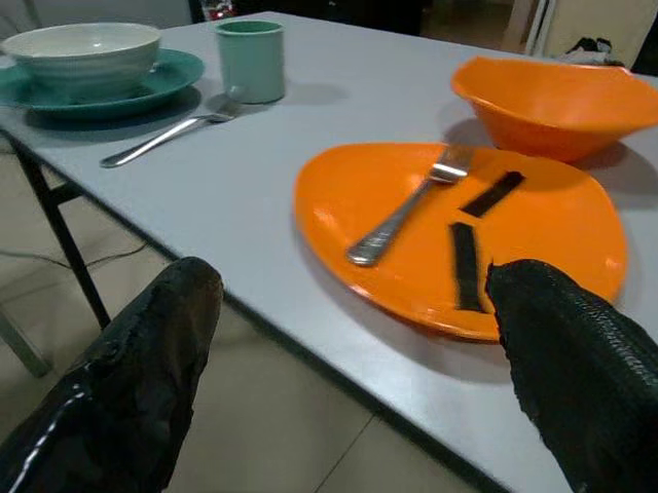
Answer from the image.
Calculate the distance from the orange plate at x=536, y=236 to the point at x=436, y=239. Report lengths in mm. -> 68 mm.
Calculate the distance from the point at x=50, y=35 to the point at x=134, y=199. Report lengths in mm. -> 298 mm.
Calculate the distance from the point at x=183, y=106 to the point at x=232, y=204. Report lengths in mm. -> 216 mm.
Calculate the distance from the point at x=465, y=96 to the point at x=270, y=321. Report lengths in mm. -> 248 mm.
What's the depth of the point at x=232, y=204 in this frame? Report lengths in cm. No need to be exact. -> 33 cm.
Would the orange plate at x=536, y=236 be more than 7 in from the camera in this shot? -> Yes.
